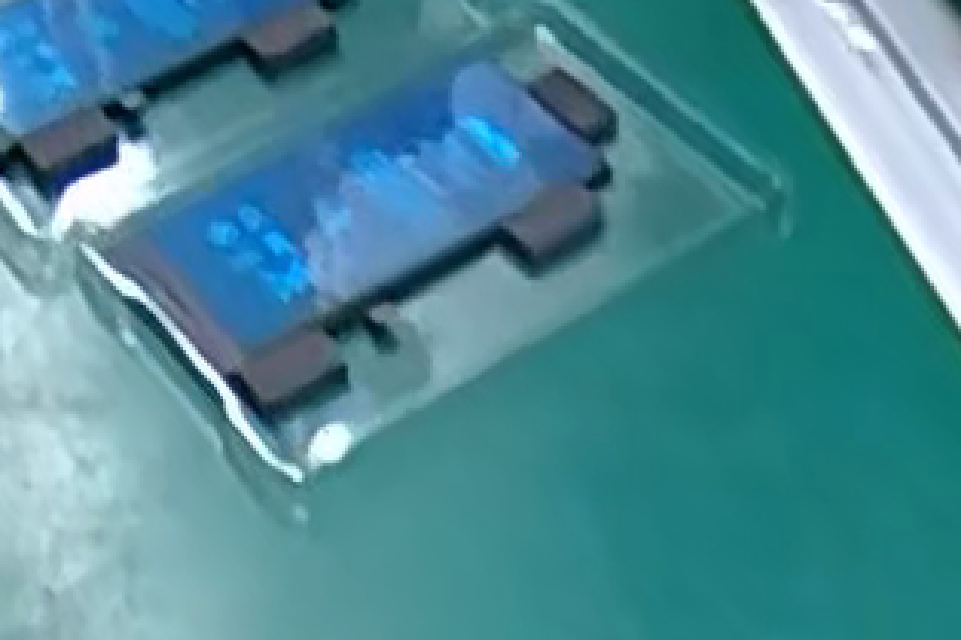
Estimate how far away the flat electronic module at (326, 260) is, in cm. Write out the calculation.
Endpoints: (175, 328), (611, 110)
Real size ≈ 10.2 cm
Size in the image = √((611 - 175)² + (328 - 110)²) = 487 px
Focal length ≈ 2240 px
Distance from the camera = focal length · real size / size in the image = 2240 · 10.2 / 487 = 46.9 cm
